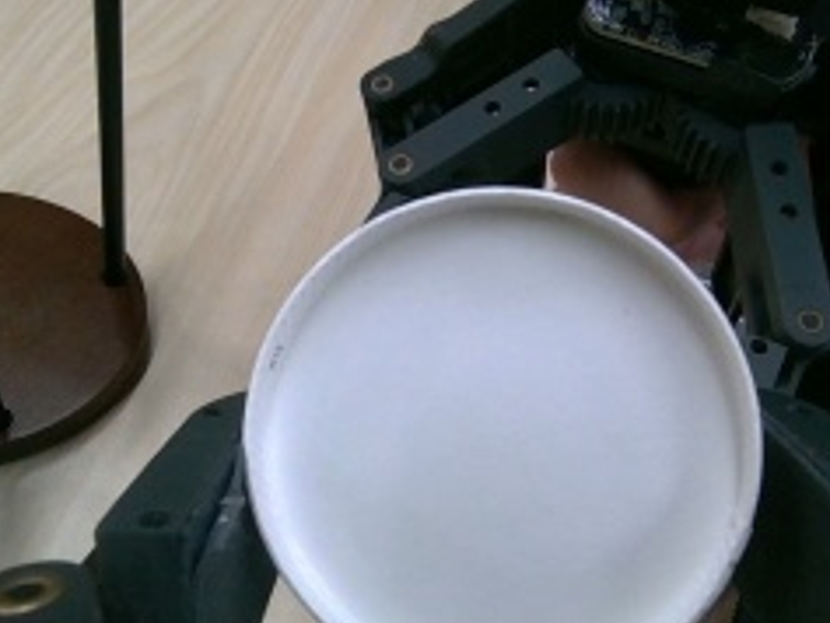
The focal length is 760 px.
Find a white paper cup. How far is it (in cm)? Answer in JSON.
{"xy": [502, 432], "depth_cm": 8.4}
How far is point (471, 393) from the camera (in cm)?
8.4
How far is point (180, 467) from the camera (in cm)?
8.0
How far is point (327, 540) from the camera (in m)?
0.08
